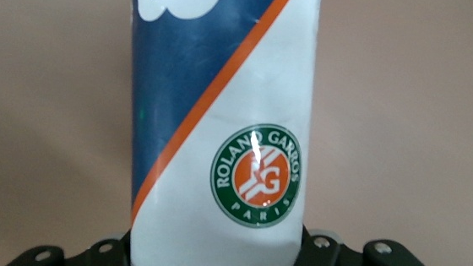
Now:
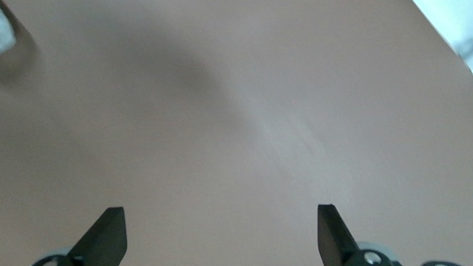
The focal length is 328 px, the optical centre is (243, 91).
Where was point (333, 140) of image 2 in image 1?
hidden
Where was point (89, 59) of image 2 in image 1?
[12, 54]
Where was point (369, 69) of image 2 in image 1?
out of view
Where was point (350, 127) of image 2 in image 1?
[316, 60]
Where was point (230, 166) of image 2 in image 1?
hidden
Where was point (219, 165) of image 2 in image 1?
hidden
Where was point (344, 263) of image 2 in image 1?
on the gripper
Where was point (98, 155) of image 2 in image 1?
[46, 156]
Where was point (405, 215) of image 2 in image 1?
[404, 146]
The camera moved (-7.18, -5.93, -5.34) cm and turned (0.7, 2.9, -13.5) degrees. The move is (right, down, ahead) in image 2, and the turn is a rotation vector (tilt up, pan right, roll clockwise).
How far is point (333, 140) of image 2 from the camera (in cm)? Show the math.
Match in image 1: hidden, so can't triangulate
Depth by eye ≈ 43.0 cm
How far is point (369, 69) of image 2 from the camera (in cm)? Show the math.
Match in image 1: out of view, so can't triangulate
Depth by eye ≈ 43.1 cm
